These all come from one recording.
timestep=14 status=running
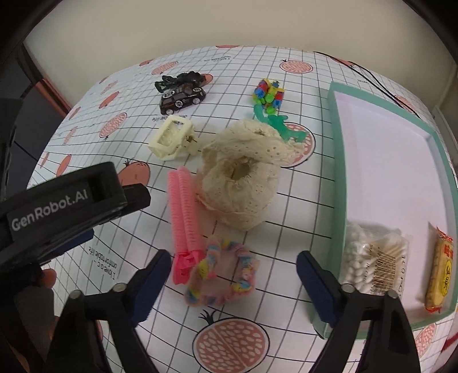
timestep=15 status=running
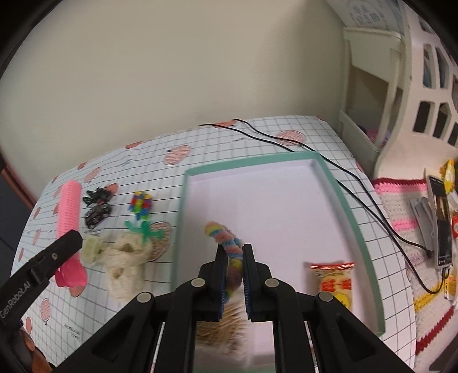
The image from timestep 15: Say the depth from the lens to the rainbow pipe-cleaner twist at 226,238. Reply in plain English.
It's about 11.6 cm away.

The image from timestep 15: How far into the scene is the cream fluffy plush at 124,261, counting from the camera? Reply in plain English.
Approximately 18.3 cm.

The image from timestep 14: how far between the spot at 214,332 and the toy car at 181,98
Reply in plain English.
I'd say 29.0 cm.

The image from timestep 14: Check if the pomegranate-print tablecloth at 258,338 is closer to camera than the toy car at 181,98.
yep

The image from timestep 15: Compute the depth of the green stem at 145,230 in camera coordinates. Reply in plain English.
24.8 cm.

